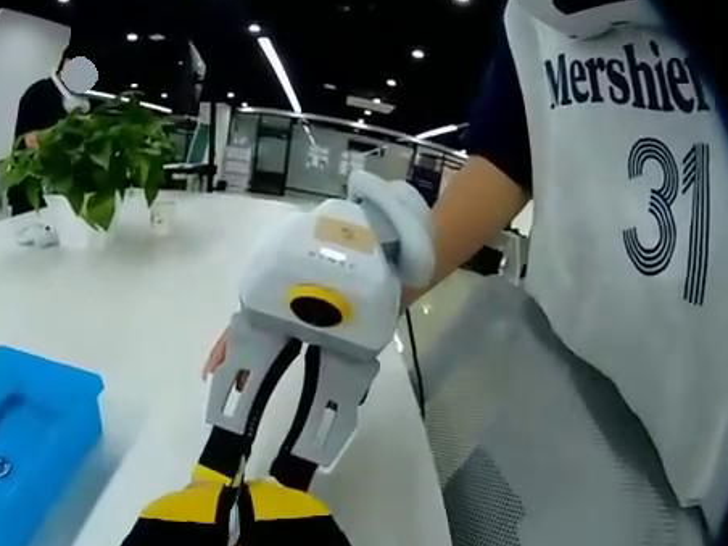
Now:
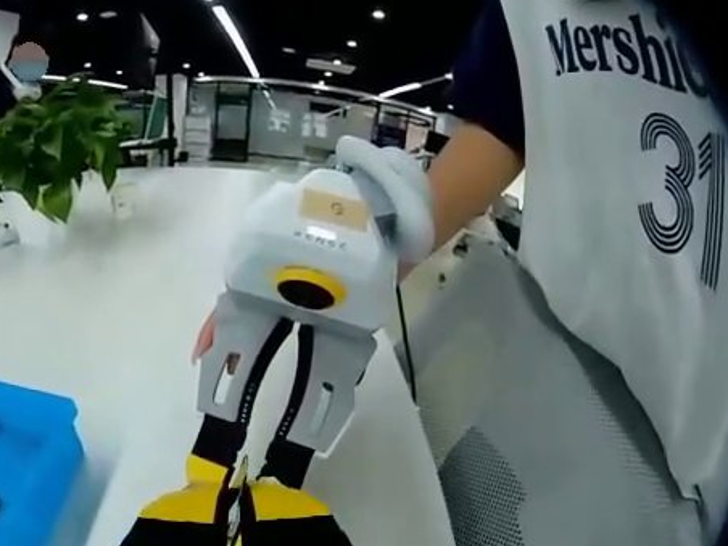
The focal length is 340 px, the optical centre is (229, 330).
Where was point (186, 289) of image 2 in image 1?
[214, 302]
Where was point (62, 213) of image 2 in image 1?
[103, 222]
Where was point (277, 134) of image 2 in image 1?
[315, 170]
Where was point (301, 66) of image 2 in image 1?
[342, 104]
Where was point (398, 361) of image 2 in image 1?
[412, 385]
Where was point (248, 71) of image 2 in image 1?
[290, 105]
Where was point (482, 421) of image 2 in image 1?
[487, 443]
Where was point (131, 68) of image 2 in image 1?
[176, 92]
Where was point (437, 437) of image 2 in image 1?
[445, 457]
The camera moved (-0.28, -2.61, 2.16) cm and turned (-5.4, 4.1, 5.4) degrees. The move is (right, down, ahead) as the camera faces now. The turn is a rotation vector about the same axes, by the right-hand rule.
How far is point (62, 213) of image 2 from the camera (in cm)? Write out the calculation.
In image 1: (103, 222)
Lens distortion: too large to triangulate
Depth by eye ≈ 52.8 cm
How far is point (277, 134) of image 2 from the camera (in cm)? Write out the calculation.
In image 1: (315, 170)
Lens distortion: too large to triangulate
Depth by eye ≈ 546.0 cm
